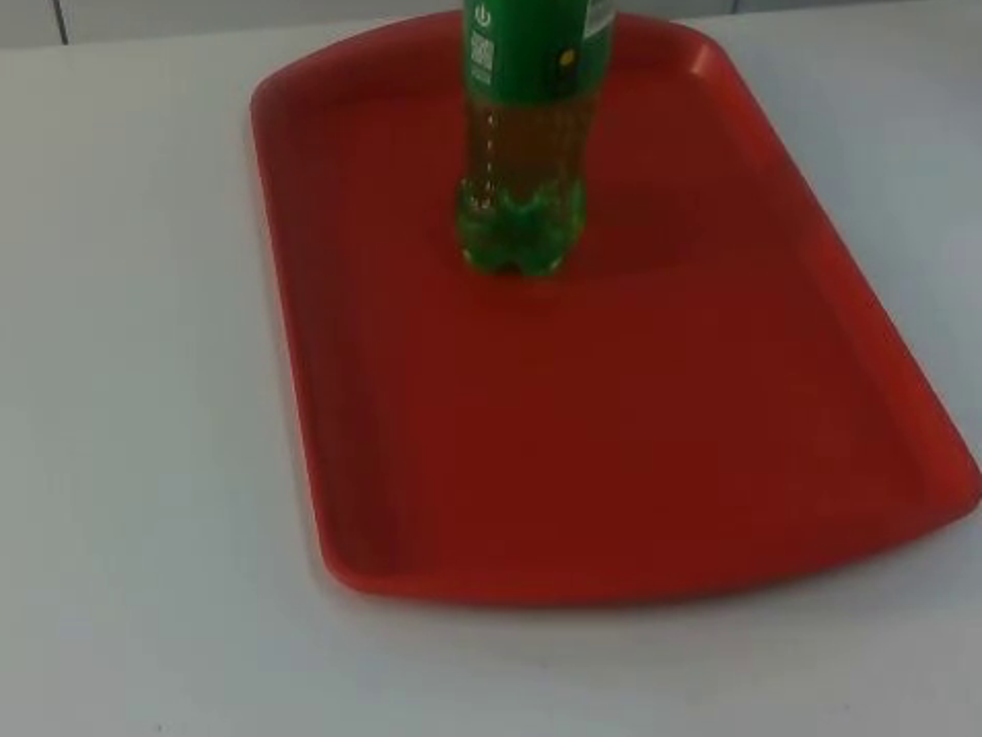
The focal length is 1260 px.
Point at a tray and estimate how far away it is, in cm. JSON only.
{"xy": [630, 455], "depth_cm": 51.3}
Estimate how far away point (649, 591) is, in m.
0.46
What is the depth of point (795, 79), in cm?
68.6
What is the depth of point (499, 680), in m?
0.45
